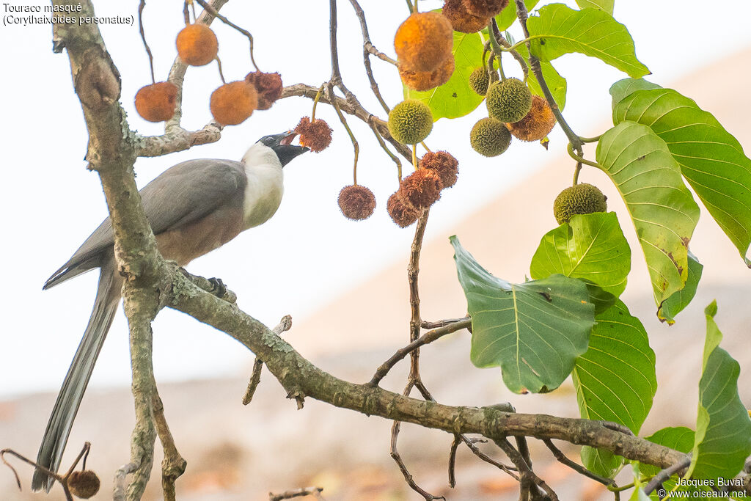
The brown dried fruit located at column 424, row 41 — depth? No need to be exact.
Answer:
Approximately 768 millimeters.
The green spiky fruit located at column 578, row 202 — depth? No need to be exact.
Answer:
Approximately 869 millimeters.
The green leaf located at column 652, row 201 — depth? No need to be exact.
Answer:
Approximately 819 millimeters.
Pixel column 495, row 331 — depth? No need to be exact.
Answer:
Approximately 754 millimeters.
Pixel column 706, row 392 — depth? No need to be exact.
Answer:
Approximately 736 millimeters.
